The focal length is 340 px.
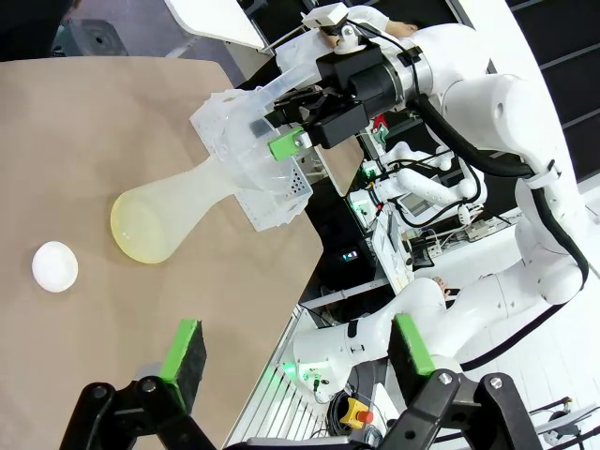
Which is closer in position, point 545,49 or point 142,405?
point 142,405

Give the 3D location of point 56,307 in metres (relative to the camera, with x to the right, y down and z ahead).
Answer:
(-0.252, 0.079, 0.283)

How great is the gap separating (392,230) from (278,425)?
6.017ft

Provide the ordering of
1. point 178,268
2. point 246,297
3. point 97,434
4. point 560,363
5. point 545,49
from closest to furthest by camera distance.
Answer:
point 97,434 → point 178,268 → point 246,297 → point 560,363 → point 545,49

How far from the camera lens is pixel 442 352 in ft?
2.052

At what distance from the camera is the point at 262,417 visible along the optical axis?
660 mm

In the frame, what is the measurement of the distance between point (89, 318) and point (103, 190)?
0.555 feet

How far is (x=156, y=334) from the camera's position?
0.385 m

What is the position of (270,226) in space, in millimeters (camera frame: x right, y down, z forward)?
(-57, -9, 670)

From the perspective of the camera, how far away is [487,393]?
93 mm

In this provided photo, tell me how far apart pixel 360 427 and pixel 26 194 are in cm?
97.9

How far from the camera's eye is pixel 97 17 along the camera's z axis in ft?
5.437

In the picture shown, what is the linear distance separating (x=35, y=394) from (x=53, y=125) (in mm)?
322

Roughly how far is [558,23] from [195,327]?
16.238 ft

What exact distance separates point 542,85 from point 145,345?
4.643 meters

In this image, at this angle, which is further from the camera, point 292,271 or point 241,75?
point 241,75

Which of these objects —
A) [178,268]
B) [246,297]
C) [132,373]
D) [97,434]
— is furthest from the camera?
[246,297]

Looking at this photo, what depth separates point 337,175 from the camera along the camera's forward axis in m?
1.773

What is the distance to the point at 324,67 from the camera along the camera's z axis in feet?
1.153

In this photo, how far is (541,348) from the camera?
2.254 m

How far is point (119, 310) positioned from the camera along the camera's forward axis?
1.154 ft

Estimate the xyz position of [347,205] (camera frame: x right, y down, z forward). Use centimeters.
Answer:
(26.8, -14.1, 188.0)
